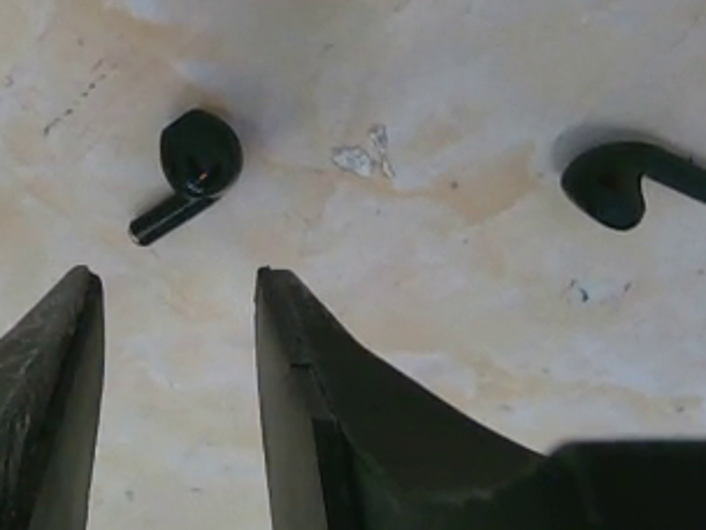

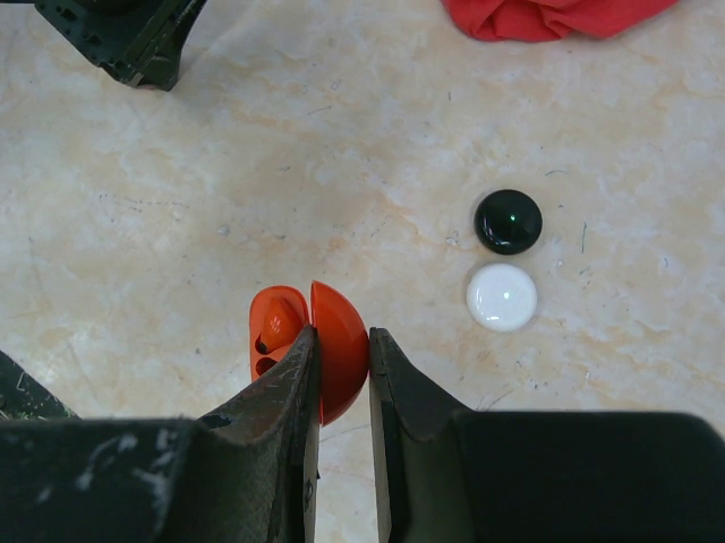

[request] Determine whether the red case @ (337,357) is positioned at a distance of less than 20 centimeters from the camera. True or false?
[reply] true
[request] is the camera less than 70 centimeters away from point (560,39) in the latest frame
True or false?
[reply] true
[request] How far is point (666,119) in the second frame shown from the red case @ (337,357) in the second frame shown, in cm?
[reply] about 37.1 centimeters
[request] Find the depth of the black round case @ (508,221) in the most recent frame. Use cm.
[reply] about 31.7 centimeters
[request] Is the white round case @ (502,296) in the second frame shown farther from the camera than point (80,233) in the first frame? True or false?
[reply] true
